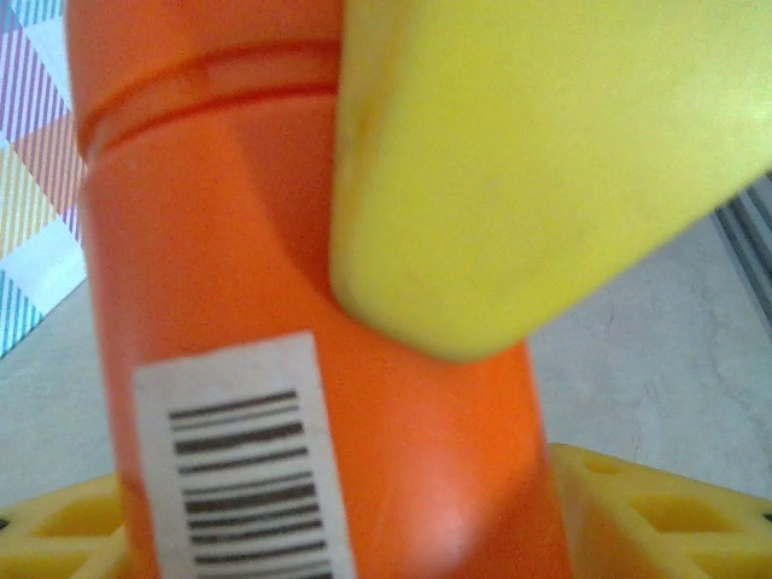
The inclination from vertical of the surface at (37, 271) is 2 deg.
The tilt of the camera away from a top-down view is 50 deg.
